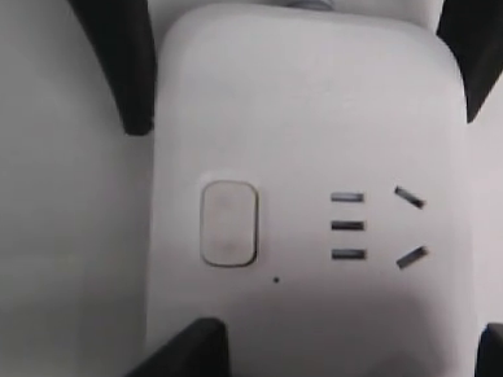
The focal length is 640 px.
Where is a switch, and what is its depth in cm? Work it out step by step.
Position in the image: (228, 202)
Edge pixels: (229, 182), (229, 267)
Size in the image = 267 - 182 = 85 px
Physical size ≈ 1.8 cm
Depth = focal length * physical size / size in the image = 640 * 1.8 / 85 = 13.6 cm
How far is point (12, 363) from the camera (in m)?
0.142
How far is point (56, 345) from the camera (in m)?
0.145
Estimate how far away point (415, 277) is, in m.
0.138
